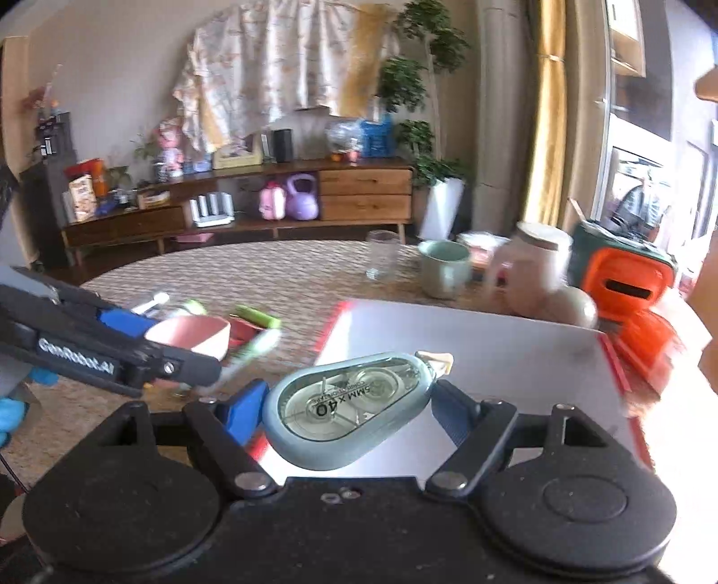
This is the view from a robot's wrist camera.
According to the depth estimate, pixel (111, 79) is 4.9 ft from the camera.
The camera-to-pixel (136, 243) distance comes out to 7.0 ft.
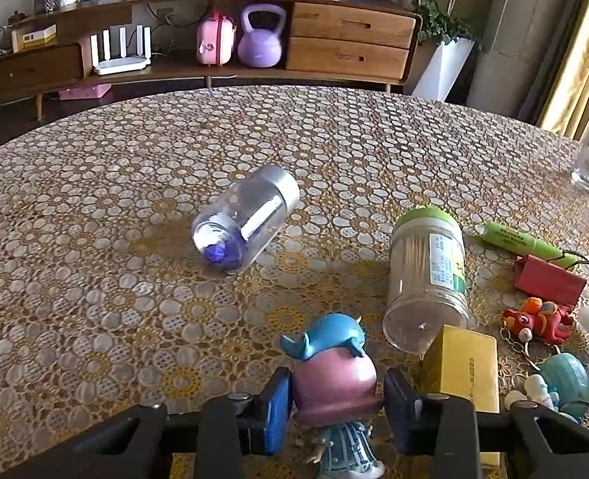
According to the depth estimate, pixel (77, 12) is 4.2 ft from the camera.
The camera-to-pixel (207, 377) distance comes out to 0.6 ft.
